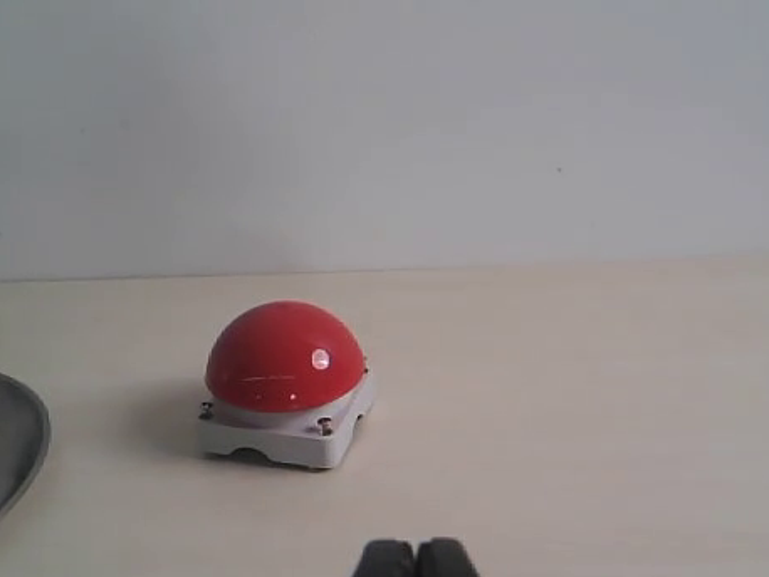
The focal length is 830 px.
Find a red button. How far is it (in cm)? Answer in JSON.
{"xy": [284, 356], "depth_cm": 44.4}
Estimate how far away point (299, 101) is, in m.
0.616
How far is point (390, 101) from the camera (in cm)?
61.4
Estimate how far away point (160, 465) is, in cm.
46.9
